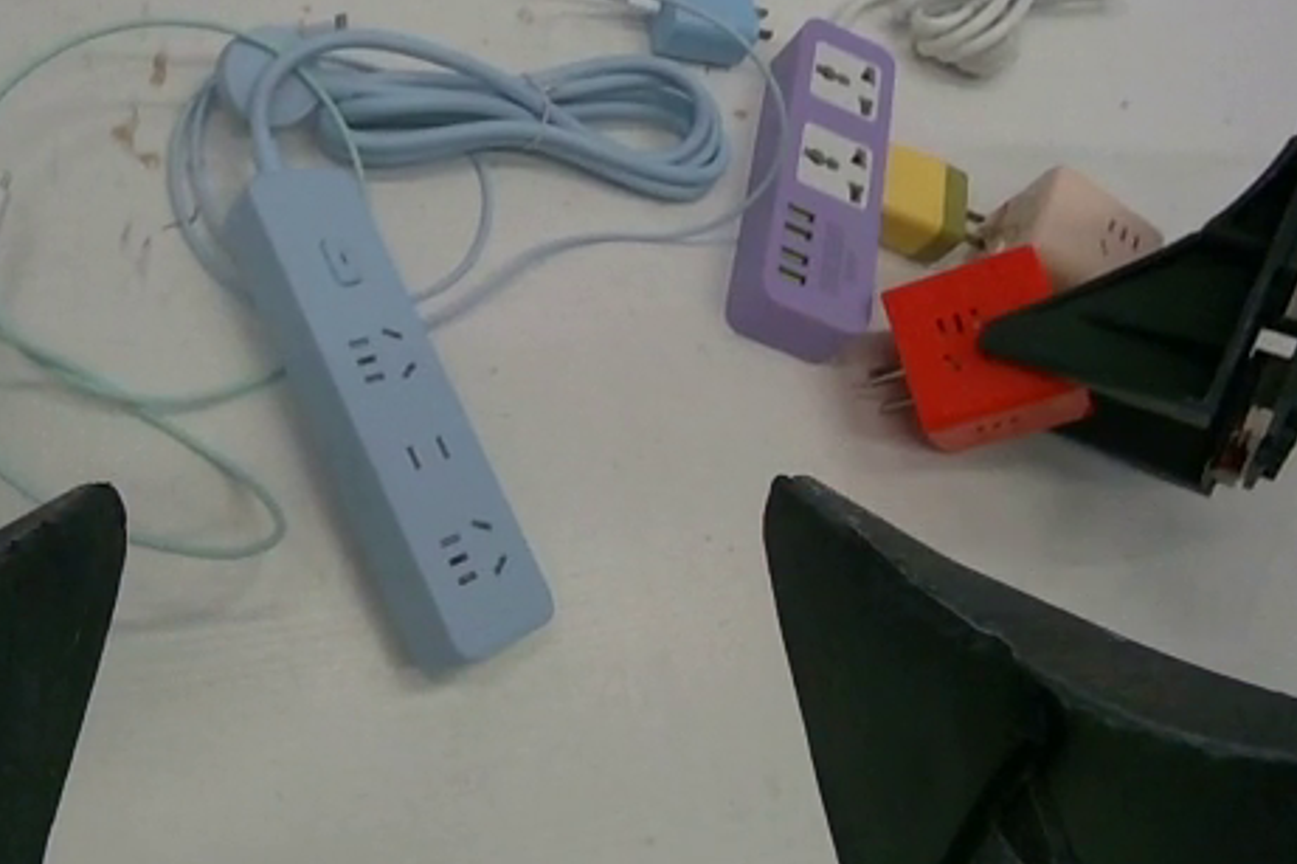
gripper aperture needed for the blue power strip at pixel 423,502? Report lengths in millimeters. It's about 47 mm across.
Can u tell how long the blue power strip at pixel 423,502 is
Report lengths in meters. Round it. close to 0.17 m
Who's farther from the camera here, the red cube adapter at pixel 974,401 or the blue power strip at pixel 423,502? The red cube adapter, it's more distant.
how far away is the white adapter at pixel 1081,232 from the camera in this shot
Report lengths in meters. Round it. That's 0.45 m.
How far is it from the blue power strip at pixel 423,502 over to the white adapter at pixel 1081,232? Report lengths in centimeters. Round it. Roughly 30 cm.
